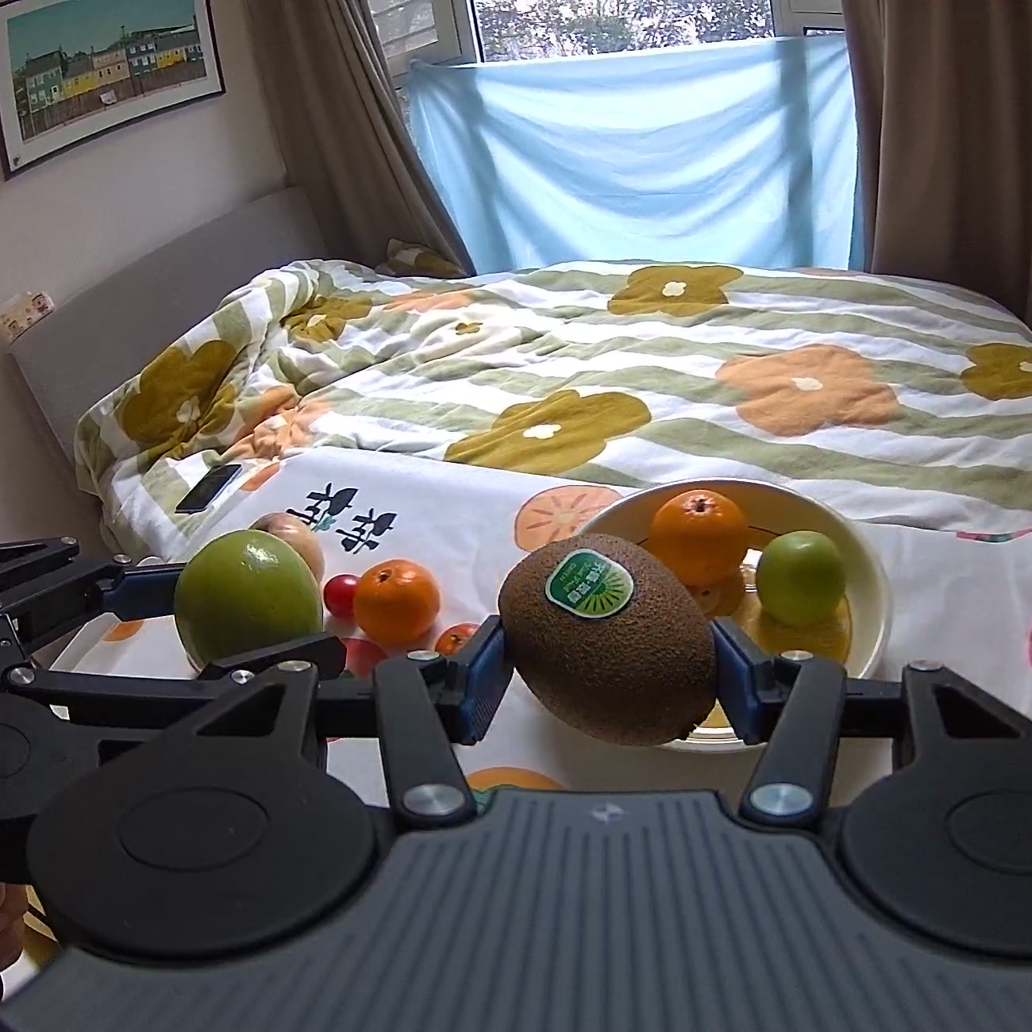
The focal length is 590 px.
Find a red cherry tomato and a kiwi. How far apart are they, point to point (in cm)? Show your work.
Red cherry tomato: at (341, 594), depth ≈ 37.8 cm
Kiwi: at (607, 640), depth ≈ 11.9 cm
Offset across the image ≈ 18.7 cm
Depth offset = 37.8 - 11.9 = 25.9 cm
Distance = √(offset across the image² + depth offset²) = √(18.7² + 25.9²) = 31.9 cm
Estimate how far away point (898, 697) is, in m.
0.085
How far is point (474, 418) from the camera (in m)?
0.958
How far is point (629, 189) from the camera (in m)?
1.516
